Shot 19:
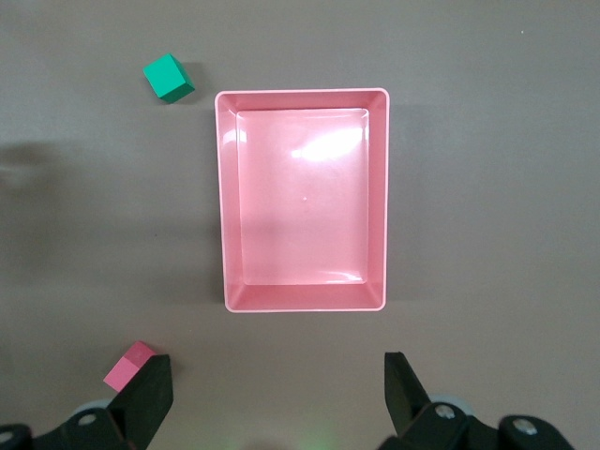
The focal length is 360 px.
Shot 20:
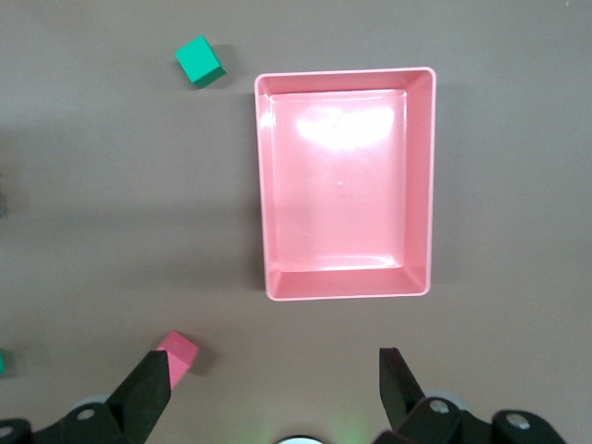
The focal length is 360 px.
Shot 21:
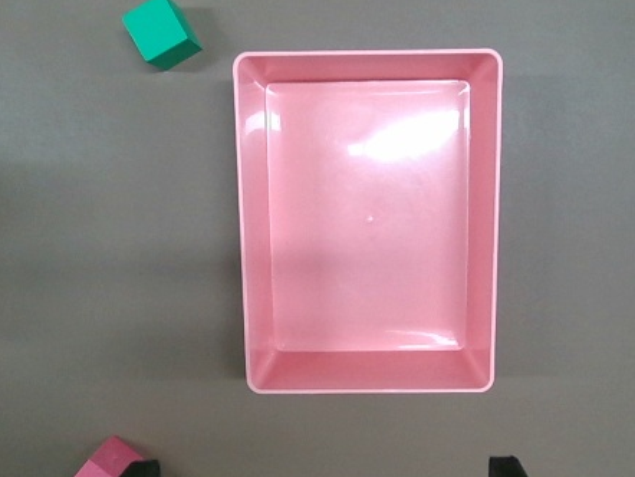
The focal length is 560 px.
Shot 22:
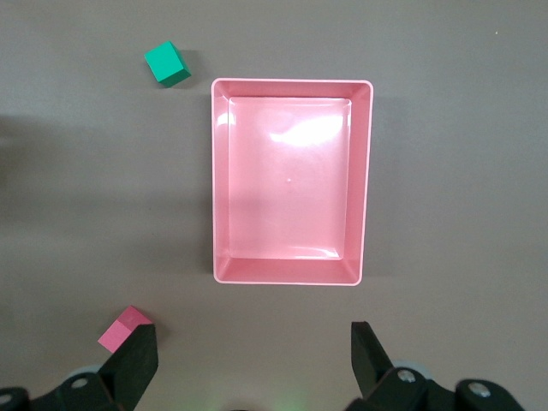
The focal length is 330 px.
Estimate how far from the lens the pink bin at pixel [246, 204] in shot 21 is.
21.2 in
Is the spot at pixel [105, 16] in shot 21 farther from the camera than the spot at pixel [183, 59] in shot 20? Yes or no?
yes
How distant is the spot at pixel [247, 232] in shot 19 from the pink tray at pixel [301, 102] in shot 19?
9.2 in
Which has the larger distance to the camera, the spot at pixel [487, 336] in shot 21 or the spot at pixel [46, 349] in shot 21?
the spot at pixel [46, 349] in shot 21
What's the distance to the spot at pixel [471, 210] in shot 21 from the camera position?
23.1 in
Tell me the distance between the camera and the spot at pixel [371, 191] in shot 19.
23.5 in
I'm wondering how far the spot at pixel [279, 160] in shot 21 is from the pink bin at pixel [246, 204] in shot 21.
3.7 in
